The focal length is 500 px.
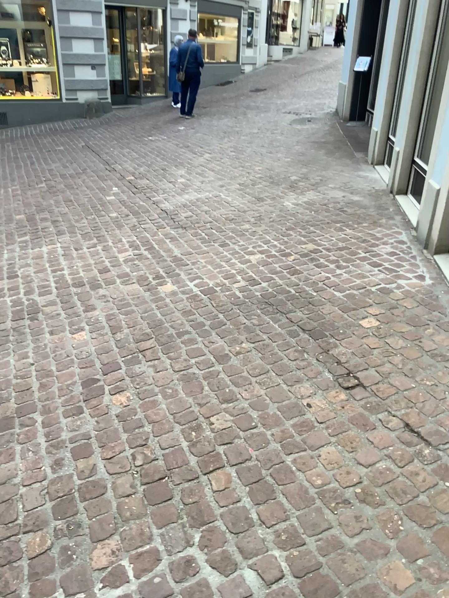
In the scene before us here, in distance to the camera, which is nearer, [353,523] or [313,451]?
[353,523]

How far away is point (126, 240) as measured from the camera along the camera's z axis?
434 cm

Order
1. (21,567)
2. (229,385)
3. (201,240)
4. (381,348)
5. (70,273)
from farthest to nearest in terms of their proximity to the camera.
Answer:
(201,240) → (70,273) → (381,348) → (229,385) → (21,567)

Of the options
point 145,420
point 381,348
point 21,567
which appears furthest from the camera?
point 381,348

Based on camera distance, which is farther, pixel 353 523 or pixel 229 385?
pixel 229 385

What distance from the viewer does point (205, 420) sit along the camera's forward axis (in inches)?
85.0

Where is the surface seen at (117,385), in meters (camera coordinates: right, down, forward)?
(-0.53, 0.46, 2.45)

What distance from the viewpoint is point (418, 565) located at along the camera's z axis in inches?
58.8

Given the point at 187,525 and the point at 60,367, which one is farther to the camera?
the point at 60,367

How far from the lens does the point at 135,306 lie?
10.6 feet

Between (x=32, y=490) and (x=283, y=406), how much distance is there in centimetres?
107

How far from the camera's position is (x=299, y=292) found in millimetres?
3184

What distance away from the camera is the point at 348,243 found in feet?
12.8

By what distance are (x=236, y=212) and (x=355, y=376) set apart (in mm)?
2720

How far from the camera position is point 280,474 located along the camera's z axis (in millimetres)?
1848

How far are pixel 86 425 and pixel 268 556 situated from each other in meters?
1.02

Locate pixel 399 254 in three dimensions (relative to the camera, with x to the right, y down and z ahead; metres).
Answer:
(1.30, -0.28, 3.66)

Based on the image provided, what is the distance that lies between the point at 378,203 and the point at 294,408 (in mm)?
3117

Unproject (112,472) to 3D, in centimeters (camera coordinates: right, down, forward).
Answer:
(-43, 70, 194)

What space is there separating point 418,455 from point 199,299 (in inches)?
67.4

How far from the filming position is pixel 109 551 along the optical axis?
64.4 inches

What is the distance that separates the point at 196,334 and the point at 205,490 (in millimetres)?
1128

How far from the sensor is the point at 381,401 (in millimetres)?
2172
